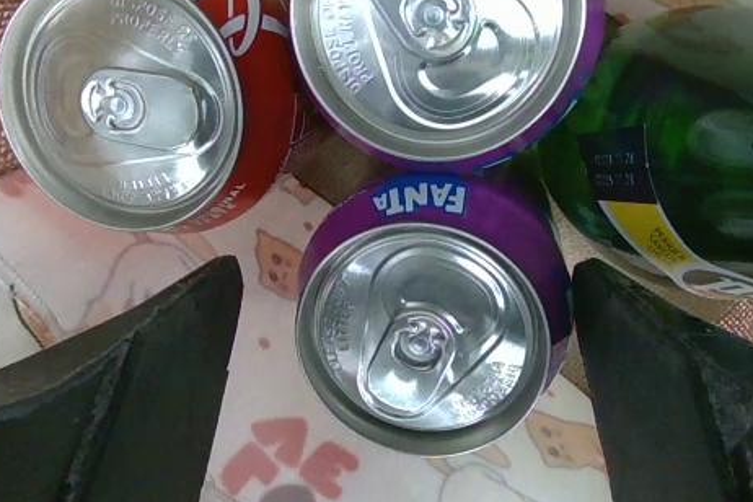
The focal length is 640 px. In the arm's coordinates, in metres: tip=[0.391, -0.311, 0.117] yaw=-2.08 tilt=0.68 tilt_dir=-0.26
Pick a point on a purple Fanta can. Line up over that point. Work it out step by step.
Purple Fanta can: pixel (435, 307)
Spot straight below the gripper: (406, 276)
Gap right in the image ~ 0.010 m
Gap up in the image ~ 0.002 m
Image right, in the arm's axes = (cos(yaw), sin(yaw)) = (cos(-2.08), sin(-2.08)) = (-0.487, -0.873)
Image up, in the arm's axes = (-sin(yaw), cos(yaw)) = (0.873, -0.487)
Move = gap right * image right + gap up * image up = 0.010 * (-0.487, -0.873) + 0.002 * (0.873, -0.487) = (-0.003, -0.010) m
Goal = tip + move = (0.391, -0.311) + (-0.003, -0.010) = (0.388, -0.321) m
Length of the move = sqrt((-0.003)**2 + (-0.010)**2) = 0.010 m
Lined up already (within 0.02 m)? 0.010 < 0.02, so yes
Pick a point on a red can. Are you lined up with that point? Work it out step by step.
Red can: pixel (157, 111)
Spot straight below the gripper: (406, 276)
Gap right in the image ~ -0.045 m
Gap up in the image ~ 0.040 m
Image right, in the arm's axes = (cos(yaw), sin(yaw)) = (cos(-2.08), sin(-2.08)) = (-0.487, -0.873)
Image up, in the arm's axes = (-sin(yaw), cos(yaw)) = (0.873, -0.487)
Move = gap right * image right + gap up * image up = -0.045 * (-0.487, -0.873) + 0.040 * (0.873, -0.487) = (0.057, 0.020) m
Goal = tip + move = (0.391, -0.311) + (0.057, 0.020) = (0.448, -0.291) m
Length of the move = sqrt(0.057**2 + 0.020**2) = 0.060 m
Lined up (within 0.02 m)? 0.060 >= 0.02, so no
